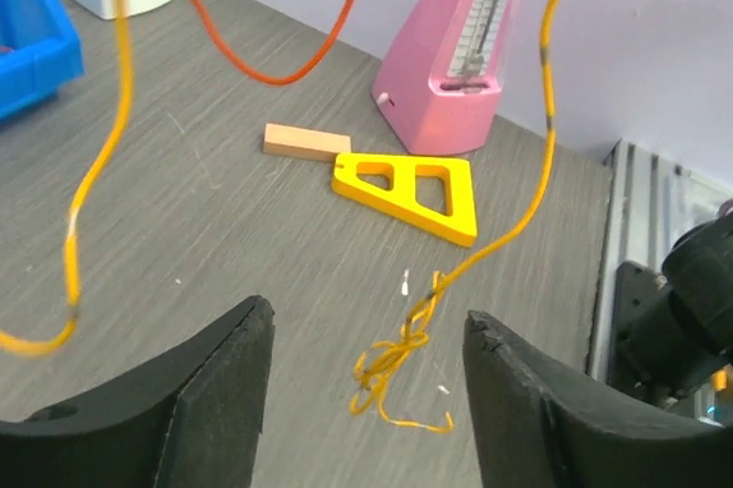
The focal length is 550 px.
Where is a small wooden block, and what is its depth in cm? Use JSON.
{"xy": [304, 143], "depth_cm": 47.8}
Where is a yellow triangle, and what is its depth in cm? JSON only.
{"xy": [402, 169], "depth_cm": 48.7}
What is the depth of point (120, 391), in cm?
8.5
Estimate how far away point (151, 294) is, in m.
0.36
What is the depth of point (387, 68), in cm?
54.5
